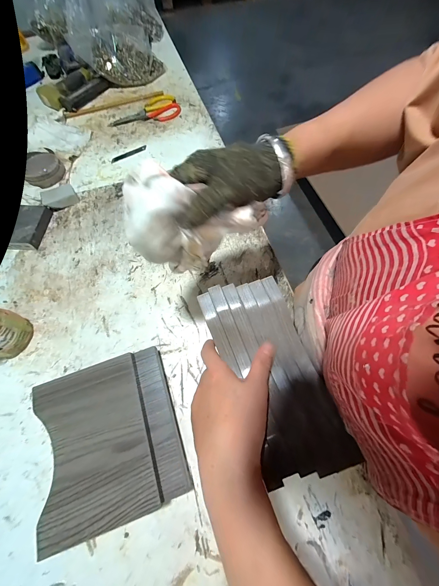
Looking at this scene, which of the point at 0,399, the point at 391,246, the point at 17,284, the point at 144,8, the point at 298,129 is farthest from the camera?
the point at 144,8

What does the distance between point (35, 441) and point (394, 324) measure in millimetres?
481

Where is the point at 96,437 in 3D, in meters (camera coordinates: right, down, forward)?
(-0.164, 0.192, 0.305)

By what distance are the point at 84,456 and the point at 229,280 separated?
0.333 m

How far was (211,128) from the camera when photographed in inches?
25.11

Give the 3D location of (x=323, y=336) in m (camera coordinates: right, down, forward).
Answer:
(0.110, 0.046, 0.244)

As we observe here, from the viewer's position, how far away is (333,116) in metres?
0.236

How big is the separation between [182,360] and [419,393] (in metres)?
0.308

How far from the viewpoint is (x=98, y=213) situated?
519 mm

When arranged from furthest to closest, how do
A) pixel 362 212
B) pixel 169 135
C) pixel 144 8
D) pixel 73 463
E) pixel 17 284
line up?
pixel 362 212
pixel 144 8
pixel 169 135
pixel 17 284
pixel 73 463

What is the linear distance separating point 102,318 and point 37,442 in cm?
20.1

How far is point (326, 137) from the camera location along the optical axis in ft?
0.783

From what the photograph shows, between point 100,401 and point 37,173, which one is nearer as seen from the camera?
point 100,401

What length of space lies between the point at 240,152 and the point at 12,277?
0.518 m

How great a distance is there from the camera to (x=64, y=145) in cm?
64.3

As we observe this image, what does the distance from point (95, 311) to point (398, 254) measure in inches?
17.60

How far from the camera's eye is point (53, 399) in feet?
1.069

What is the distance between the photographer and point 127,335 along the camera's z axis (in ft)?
1.330

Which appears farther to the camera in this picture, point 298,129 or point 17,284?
point 17,284

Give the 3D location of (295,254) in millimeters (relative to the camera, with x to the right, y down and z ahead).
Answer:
(523, -266, 1586)

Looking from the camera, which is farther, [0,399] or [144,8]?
[144,8]

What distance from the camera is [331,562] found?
11.17 inches

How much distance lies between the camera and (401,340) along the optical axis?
0.411 feet
